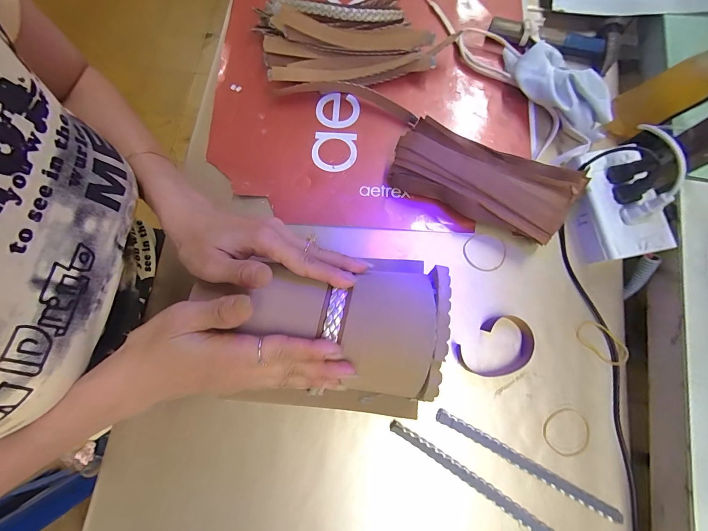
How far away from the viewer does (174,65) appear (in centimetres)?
137.3

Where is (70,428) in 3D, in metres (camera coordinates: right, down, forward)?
(-0.199, 0.114, 0.219)

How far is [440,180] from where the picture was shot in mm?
336

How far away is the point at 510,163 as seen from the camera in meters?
0.325

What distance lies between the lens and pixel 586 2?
0.403m

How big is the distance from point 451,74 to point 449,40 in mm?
38

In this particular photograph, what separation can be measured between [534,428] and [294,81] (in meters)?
0.485

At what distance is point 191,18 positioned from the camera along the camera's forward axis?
136.4cm

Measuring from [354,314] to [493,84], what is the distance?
1.189ft

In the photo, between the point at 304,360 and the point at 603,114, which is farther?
the point at 603,114

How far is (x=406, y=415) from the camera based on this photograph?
1.040ft

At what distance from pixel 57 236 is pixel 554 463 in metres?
0.460

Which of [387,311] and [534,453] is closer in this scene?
[387,311]

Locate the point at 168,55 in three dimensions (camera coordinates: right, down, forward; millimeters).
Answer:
(-826, -938, 1392)

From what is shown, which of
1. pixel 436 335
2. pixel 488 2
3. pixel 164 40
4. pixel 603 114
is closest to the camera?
pixel 436 335

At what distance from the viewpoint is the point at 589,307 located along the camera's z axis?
1.149 feet

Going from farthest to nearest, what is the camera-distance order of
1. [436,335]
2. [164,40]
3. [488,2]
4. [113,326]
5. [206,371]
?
[164,40]
[488,2]
[113,326]
[436,335]
[206,371]

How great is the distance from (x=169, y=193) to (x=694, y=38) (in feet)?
2.161

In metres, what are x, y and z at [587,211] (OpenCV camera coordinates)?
(0.258, -0.060, 0.345)

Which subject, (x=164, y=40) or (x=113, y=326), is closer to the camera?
(x=113, y=326)

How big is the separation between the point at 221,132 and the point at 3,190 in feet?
0.876

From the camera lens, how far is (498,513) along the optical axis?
303mm

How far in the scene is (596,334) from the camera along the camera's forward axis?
33.8 centimetres
